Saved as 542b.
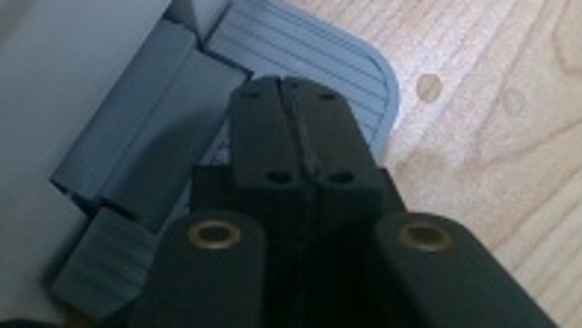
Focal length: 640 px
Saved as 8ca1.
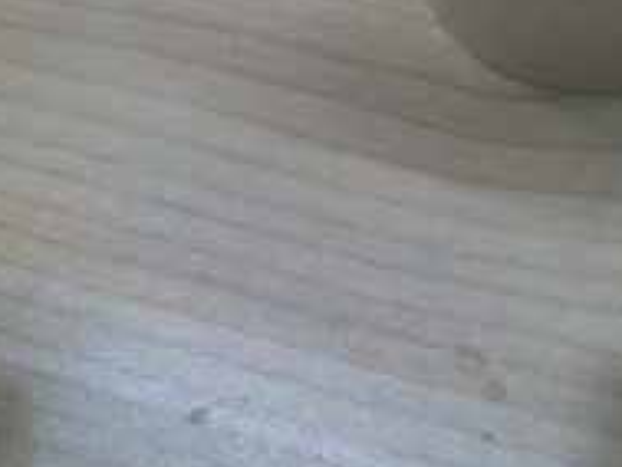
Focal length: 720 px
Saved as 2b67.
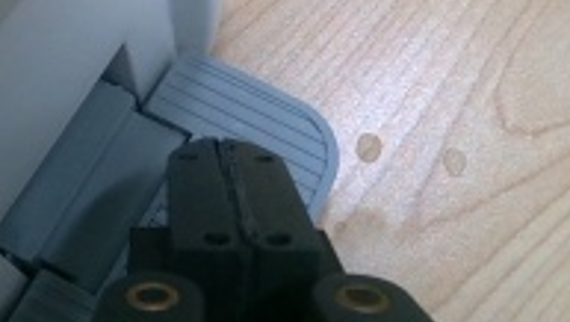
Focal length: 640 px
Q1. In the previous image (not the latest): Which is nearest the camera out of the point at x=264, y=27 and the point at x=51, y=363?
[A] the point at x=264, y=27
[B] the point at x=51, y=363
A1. B

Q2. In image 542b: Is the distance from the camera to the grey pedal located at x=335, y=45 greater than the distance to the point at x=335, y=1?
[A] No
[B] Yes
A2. A

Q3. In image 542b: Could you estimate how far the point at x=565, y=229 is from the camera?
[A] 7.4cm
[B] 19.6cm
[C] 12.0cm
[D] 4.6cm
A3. C

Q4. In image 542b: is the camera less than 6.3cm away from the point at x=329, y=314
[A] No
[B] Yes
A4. A

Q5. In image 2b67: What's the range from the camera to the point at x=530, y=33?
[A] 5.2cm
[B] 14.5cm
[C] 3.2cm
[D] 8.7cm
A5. B

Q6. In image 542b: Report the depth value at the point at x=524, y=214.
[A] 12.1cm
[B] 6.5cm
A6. A

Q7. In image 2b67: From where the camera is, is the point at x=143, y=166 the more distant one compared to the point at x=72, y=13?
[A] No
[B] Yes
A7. B

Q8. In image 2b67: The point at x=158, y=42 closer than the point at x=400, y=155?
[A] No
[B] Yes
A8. B

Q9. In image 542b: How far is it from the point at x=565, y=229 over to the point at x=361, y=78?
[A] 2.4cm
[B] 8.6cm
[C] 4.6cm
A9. C

